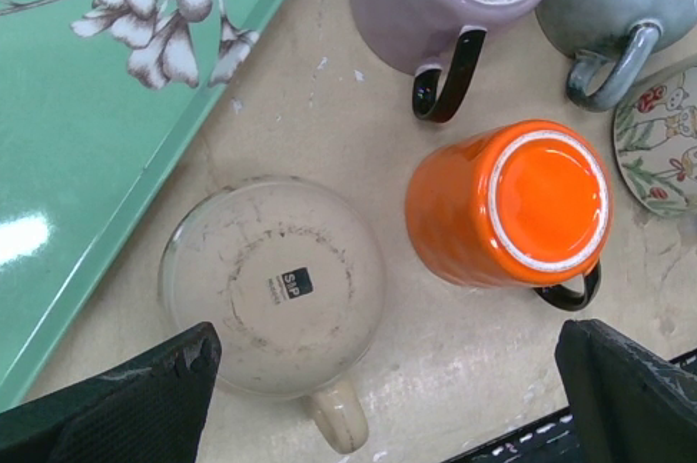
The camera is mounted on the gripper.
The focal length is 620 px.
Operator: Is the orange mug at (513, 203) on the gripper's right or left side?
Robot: right
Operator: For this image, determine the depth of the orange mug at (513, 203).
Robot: 29.4 centimetres
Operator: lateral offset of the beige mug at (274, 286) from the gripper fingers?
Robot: left 5.5 centimetres
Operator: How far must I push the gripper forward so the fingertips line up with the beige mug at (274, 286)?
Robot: 6.6 centimetres
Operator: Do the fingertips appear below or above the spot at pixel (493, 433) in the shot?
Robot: above
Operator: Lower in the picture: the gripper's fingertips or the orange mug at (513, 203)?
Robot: the gripper's fingertips
